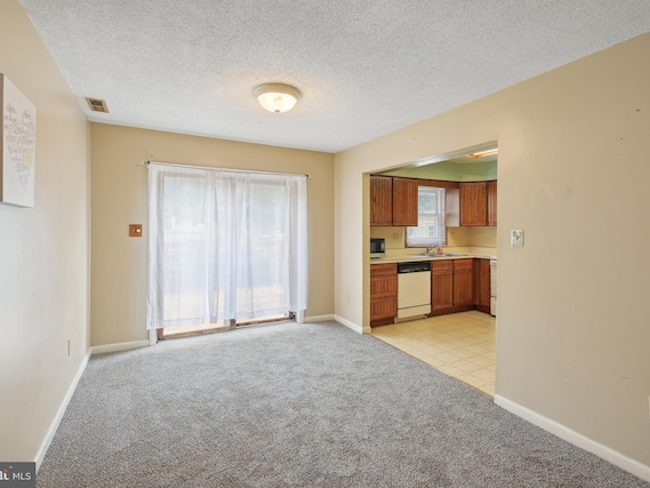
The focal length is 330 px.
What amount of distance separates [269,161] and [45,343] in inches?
124

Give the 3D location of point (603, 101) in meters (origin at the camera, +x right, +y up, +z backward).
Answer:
(1.71, 0.87, -2.03)

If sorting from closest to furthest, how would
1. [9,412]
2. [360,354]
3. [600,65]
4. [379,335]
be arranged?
[9,412] → [600,65] → [360,354] → [379,335]

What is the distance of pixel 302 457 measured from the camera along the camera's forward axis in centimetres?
197

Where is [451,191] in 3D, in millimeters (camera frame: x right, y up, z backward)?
(2289, 950, -5965)

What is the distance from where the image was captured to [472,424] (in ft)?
7.62

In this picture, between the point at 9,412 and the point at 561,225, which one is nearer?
the point at 9,412

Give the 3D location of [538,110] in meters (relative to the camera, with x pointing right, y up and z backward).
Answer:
(1.53, 0.96, -2.37)

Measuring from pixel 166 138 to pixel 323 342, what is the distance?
3.07 m

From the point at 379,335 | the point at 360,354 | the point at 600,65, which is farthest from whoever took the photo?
the point at 379,335

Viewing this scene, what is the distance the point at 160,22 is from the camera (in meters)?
1.82

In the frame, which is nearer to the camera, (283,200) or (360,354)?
(360,354)

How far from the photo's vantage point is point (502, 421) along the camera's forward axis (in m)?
2.37

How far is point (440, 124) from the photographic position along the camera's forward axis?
10.5 ft

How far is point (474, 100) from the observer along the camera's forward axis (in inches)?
112

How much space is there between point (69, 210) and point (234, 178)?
189cm

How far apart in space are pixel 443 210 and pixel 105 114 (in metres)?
5.23

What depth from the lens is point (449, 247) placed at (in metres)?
6.15

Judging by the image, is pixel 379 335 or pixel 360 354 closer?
pixel 360 354

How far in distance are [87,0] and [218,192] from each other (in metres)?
2.51

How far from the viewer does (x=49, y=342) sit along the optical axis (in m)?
2.11

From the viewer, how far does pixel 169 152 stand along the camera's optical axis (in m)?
3.89

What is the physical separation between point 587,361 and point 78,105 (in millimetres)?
4507
